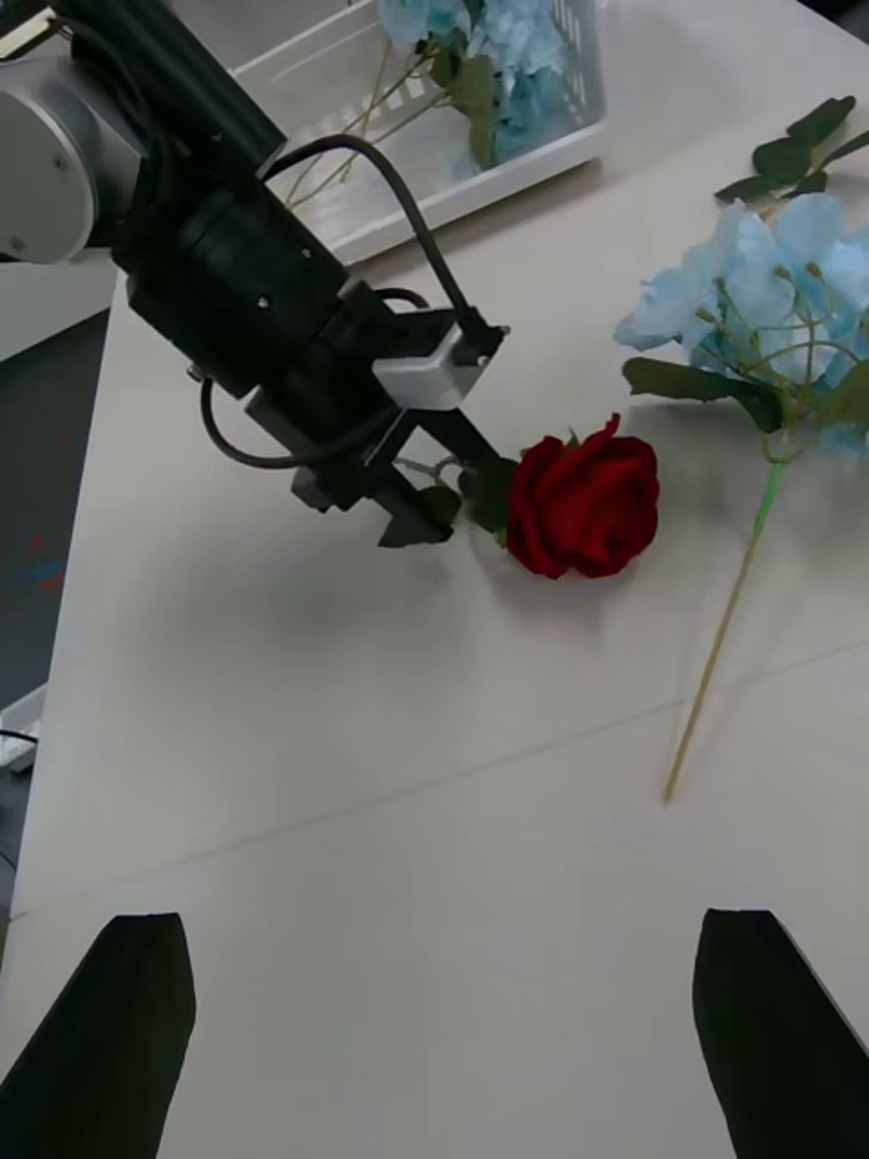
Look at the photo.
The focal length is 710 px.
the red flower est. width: 78 mm
